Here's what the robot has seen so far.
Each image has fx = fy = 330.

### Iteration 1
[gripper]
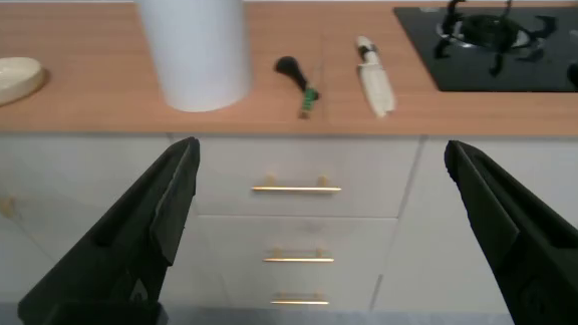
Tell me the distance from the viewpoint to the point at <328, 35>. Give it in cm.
approx. 66.3 cm

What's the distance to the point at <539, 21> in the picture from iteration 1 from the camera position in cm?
approx. 68.3 cm


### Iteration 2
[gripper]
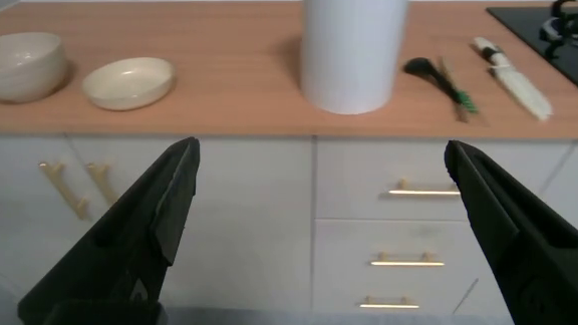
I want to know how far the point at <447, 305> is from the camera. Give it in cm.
approx. 85.0 cm

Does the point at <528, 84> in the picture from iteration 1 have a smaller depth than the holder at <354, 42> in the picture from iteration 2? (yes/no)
no

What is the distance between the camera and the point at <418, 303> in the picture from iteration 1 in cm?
approx. 85.8 cm

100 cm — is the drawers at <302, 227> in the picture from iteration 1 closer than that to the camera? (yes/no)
yes

